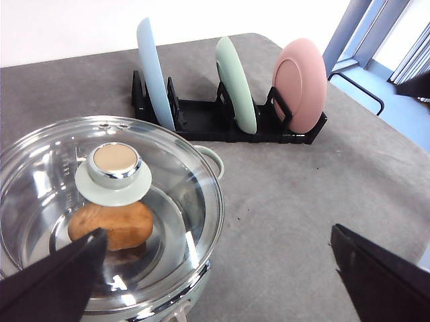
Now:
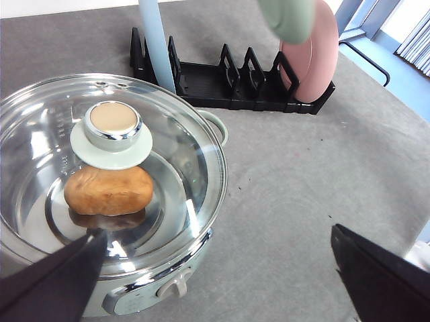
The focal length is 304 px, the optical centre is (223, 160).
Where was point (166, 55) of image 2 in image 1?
[165, 95]
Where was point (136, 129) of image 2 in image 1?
[136, 168]
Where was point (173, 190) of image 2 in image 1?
[172, 223]
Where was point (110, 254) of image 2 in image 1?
[112, 289]
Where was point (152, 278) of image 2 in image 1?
[152, 311]
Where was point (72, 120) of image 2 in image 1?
[77, 159]
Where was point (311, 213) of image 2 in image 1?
[310, 242]
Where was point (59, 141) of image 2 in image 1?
[64, 179]
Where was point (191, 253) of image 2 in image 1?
[190, 286]
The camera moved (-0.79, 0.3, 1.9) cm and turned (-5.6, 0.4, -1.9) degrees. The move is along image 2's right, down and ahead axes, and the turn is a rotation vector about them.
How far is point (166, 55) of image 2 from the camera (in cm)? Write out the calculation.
Same point in image 1: (165, 95)
Lens distortion: small
With the camera's turn undone = (165, 95) rotated by (5.6, -0.4, 1.9) degrees = (164, 61)
Parallax in y = 61 - 55 = 6 px, too small to triangulate
Estimated depth ≈ 46.6 cm
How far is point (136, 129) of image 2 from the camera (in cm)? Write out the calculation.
Same point in image 1: (136, 168)
Lens distortion: small
With the camera's turn undone = (136, 168) rotated by (5.6, -0.4, 1.9) degrees = (134, 135)
Parallax in y = 135 - 129 = 6 px, too small to triangulate
Estimated depth ≈ 26.9 cm
